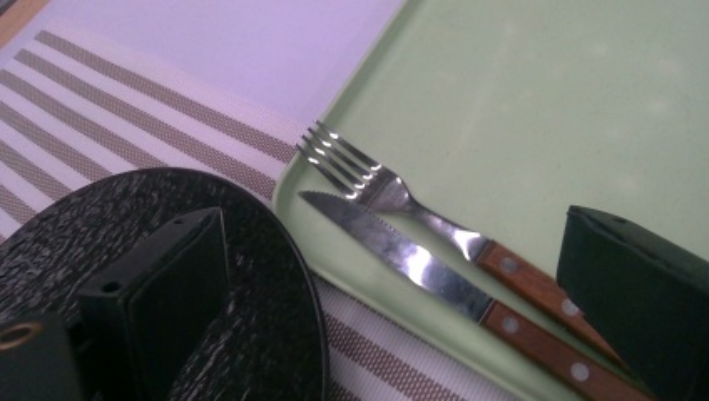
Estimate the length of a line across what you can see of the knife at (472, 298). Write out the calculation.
Physical span ≈ 1.2 cm
Edge pixels: (463, 312), (479, 289)
Span in the image = √((479 - 463)² + (312 - 289)²) = 28 px
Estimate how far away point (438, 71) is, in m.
0.21
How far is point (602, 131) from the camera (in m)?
0.18
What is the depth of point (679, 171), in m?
0.16
